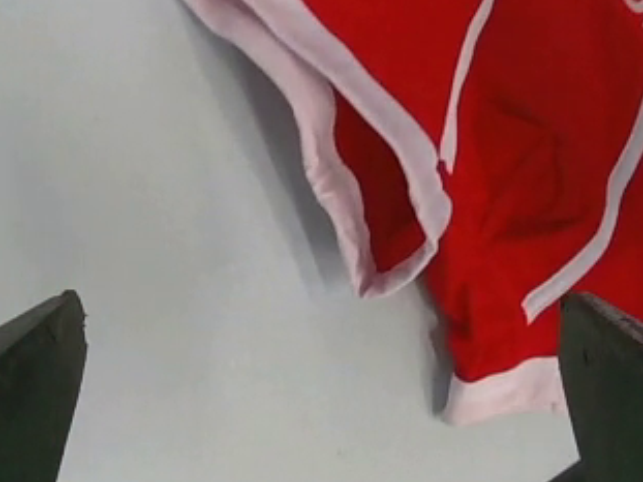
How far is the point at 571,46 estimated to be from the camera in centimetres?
33.6

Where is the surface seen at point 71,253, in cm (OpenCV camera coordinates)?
(-7.2, 0.4, 23.4)

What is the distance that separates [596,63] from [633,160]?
1.96 inches

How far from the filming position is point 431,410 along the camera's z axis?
1.004 feet

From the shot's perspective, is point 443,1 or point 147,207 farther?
point 443,1

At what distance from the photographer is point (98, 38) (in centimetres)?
23.6

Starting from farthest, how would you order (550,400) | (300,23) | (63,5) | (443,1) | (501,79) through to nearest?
(550,400) → (501,79) → (443,1) → (300,23) → (63,5)

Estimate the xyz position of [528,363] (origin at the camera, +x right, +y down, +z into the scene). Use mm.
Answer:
(83, 49, 324)

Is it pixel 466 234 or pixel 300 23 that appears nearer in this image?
pixel 300 23

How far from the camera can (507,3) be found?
314mm

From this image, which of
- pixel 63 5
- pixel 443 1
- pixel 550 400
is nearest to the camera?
pixel 63 5

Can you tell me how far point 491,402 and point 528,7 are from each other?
0.158 metres

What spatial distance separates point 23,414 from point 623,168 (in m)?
0.304

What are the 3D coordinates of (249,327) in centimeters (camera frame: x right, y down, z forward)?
(-2.3, 2.8, 26.5)

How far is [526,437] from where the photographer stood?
1.092ft

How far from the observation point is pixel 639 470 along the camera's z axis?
0.112 meters

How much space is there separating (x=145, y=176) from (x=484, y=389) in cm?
15.6

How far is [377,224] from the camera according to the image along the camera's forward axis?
0.273 meters

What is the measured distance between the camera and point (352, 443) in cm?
28.7

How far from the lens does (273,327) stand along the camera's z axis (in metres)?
0.269

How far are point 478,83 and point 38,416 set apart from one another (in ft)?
0.737

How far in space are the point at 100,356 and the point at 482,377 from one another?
5.75 inches

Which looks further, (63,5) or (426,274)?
(426,274)
